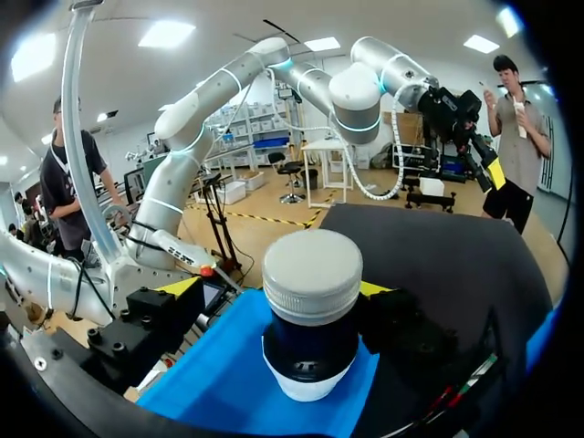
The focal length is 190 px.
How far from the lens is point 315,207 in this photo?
7.598 feet

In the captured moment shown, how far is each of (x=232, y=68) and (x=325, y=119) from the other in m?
3.931

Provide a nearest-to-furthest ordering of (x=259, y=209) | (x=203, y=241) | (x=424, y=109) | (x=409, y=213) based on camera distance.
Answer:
(x=424, y=109) → (x=409, y=213) → (x=203, y=241) → (x=259, y=209)

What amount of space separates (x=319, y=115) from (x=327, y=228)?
407.6 centimetres

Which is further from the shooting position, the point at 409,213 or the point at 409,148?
the point at 409,148

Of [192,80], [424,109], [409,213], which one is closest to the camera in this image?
[424,109]

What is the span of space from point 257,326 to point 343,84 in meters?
0.410

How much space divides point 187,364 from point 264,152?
4664mm

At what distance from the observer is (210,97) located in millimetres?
408

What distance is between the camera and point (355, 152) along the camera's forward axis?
3.688 m

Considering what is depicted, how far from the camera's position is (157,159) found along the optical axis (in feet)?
2.642

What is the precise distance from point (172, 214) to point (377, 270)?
0.464 meters

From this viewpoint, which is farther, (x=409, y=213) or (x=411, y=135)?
(x=411, y=135)

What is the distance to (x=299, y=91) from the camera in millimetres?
456

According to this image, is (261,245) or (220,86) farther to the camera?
(261,245)

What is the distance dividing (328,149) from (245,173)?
6.341 ft

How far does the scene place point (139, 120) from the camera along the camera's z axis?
161.63 inches

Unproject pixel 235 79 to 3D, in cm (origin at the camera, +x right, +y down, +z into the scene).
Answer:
(-12.3, -36.5, 42.4)

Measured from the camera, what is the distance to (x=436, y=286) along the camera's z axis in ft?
0.767

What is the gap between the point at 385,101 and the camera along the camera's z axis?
303.3cm

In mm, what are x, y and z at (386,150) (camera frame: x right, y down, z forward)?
(2136, -1286, 3350)

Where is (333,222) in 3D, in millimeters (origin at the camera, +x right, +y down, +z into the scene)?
(135, 22, 484)

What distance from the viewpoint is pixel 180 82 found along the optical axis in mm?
2978
